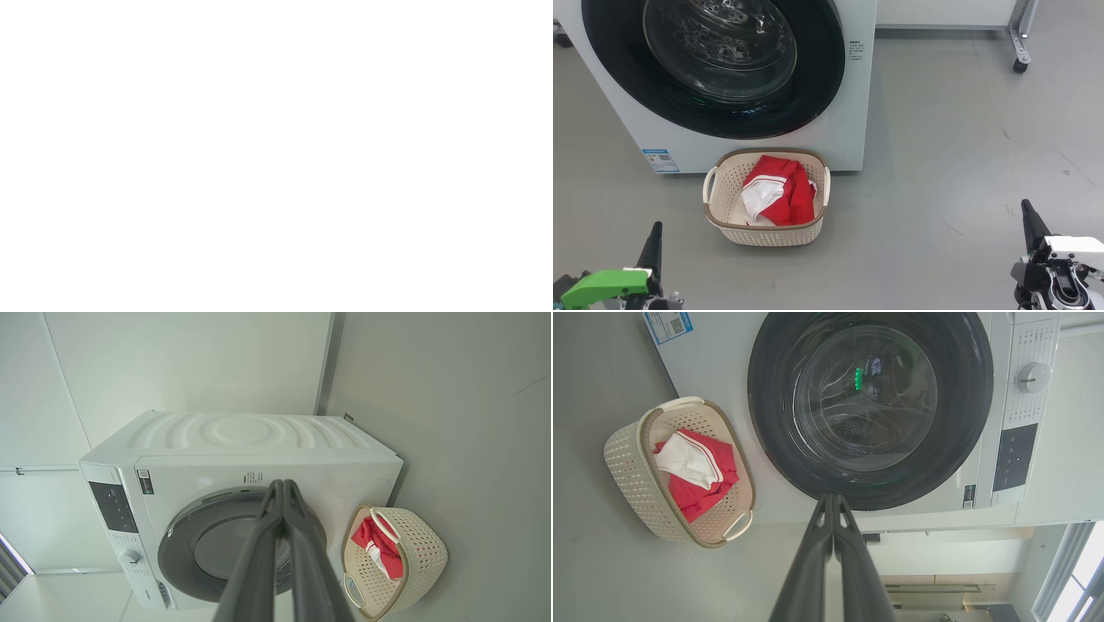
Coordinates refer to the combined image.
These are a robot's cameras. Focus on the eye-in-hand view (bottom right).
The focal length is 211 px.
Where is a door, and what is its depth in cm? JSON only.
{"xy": [776, 420], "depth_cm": 45.7}
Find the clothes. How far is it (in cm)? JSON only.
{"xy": [704, 483], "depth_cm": 44.3}
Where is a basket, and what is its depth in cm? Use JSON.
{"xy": [629, 470], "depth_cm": 33.5}
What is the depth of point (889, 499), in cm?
47.4
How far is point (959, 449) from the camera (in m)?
0.417
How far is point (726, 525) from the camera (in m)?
0.488
